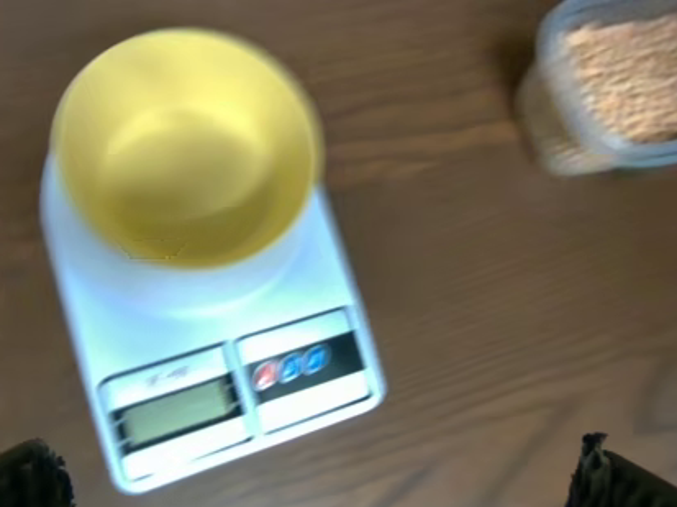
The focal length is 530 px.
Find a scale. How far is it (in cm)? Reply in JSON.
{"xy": [228, 365], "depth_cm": 29.0}
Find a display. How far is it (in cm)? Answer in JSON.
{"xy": [192, 407], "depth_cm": 28.3}
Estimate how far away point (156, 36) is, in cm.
24.9
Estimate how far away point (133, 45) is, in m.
0.25
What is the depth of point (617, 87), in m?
0.34
